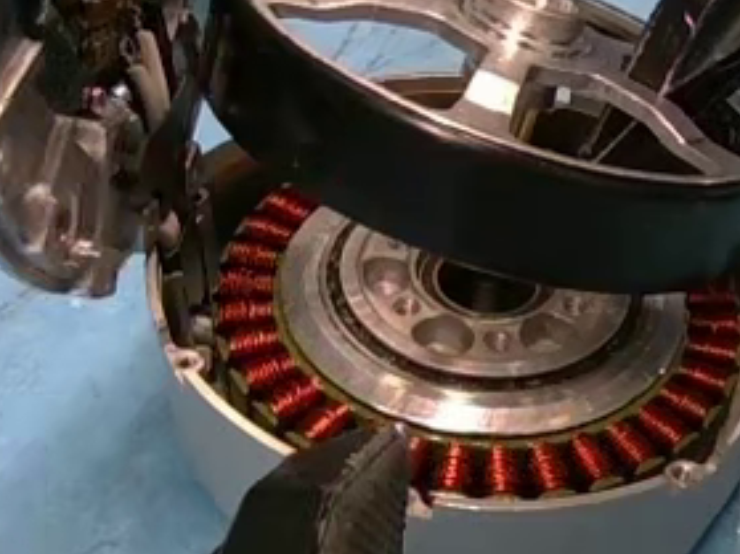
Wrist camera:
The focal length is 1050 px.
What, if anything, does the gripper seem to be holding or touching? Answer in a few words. A black-rimmed spoked metal wheel
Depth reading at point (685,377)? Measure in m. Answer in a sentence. It's 0.136 meters away.
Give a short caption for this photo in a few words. Opened electric motor with exposed copper coils
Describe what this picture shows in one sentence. A spoked metal wheel with a black rim is tilted above an open round motor with a ring of copper-red wire coils, on a light blue surface.
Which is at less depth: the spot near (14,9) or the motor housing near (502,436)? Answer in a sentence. Pretty sure it's the spot near (14,9).
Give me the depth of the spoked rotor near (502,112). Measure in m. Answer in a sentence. I'd say 0.125 meters.
